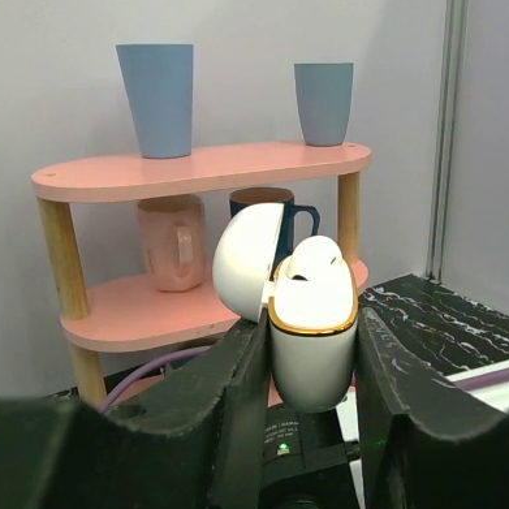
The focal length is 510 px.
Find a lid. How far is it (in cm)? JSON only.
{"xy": [245, 251], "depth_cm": 12.2}
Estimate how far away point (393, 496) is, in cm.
6.8
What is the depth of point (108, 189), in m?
0.48
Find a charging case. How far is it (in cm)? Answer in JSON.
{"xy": [309, 297], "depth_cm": 12.6}
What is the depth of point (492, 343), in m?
0.89
